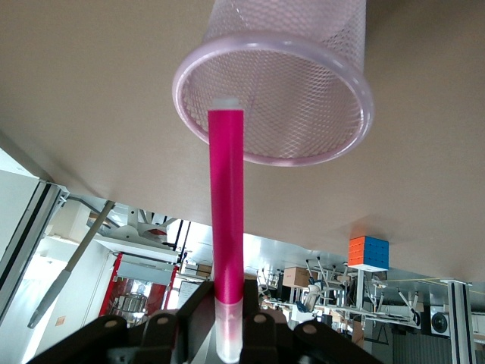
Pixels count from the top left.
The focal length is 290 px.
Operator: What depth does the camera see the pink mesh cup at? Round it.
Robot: approx. 17 centimeters
